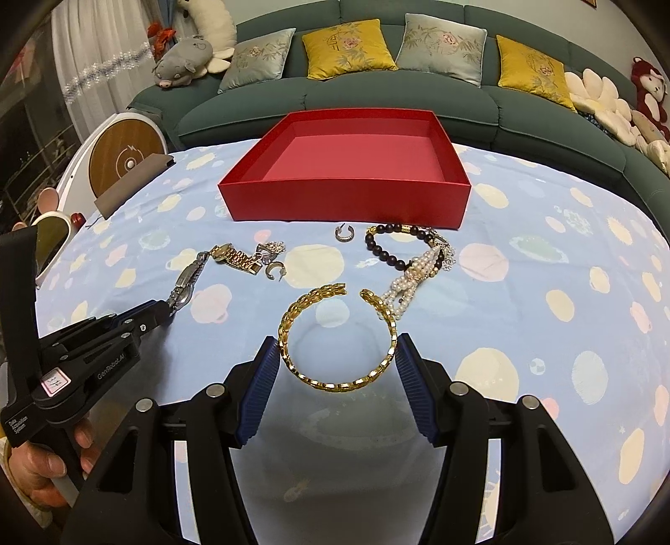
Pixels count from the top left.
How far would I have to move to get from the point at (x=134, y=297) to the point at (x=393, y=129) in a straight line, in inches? 17.1
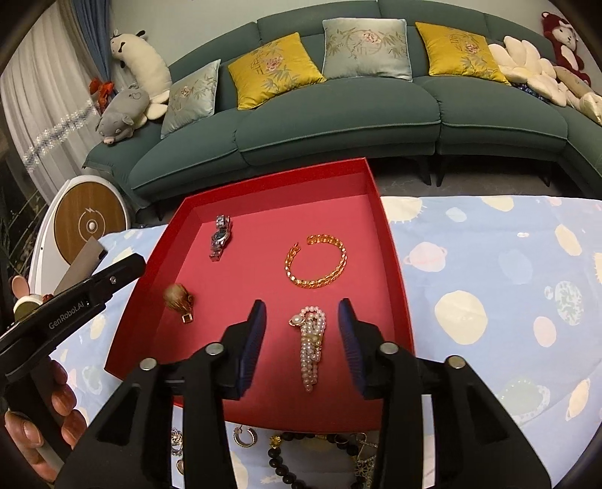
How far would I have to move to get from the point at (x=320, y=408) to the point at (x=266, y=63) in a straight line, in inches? 47.9
